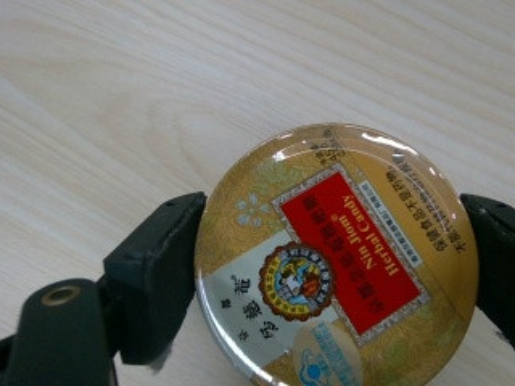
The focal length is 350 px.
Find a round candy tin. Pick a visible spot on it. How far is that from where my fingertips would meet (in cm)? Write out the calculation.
Where the fingertips would meet: at (328, 213), depth ≈ 11.2 cm
Round candy tin: at (337, 269), depth ≈ 7.5 cm
Forward = object depth - fingertip depth = 7.5 - 11.2 = -3.7 cm
Right of the fingertips ≈ -0.1 cm
Down from the fingertips ≈ 1.0 cm
Straight-line distance = sqrt(forward^2 + right^2 + down^2) = sqrt((-3.7)^2 + (-0.1)^2 + 1.0^2) = 3.8 cm
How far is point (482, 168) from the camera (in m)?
0.160
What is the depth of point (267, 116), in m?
0.159
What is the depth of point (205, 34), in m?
0.168
